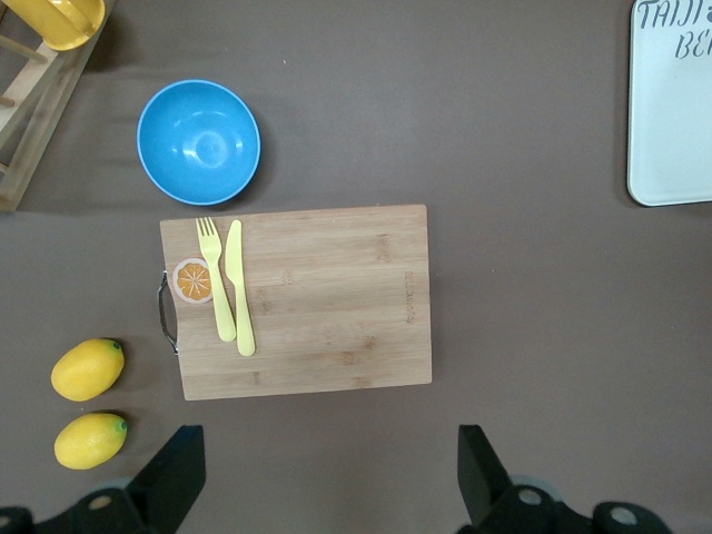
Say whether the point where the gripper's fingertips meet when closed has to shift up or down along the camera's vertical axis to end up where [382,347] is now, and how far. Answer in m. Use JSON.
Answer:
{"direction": "down", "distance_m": 0.036}

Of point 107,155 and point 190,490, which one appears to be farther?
point 107,155

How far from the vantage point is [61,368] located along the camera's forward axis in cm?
51.0

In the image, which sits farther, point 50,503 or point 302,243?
point 50,503

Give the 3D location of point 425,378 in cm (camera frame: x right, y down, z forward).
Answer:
(8.7, 14.2, 57.1)

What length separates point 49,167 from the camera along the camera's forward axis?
0.523 metres

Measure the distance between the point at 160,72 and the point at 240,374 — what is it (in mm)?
384

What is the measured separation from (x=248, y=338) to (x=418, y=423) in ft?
0.854

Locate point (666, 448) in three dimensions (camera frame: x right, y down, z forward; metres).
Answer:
(0.446, 0.257, 0.620)

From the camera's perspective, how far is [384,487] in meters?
0.610

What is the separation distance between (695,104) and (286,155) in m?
0.522

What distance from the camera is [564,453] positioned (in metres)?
0.614

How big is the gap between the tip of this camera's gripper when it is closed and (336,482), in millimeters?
501

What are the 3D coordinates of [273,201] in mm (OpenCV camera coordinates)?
(-108, -88, 540)

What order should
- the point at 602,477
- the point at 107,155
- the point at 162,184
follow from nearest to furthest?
the point at 162,184
the point at 107,155
the point at 602,477

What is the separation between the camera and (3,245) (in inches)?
21.07

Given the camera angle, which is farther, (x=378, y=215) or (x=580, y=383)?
(x=580, y=383)

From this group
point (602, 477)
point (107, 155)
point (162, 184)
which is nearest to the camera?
point (162, 184)

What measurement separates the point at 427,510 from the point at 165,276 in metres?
0.490

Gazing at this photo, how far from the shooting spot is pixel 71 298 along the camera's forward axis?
549mm

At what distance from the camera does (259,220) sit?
1.733 ft

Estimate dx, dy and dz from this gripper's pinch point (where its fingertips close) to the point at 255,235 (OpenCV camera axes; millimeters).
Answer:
(-118, -107, 366)

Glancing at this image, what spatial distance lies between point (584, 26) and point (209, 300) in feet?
1.884

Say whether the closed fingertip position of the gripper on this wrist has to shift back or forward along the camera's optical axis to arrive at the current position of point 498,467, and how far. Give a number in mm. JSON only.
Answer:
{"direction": "back", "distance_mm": 45}

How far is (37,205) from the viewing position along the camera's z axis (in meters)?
0.529

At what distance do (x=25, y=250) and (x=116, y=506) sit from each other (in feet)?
1.879

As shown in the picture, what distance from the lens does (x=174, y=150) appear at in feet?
1.654
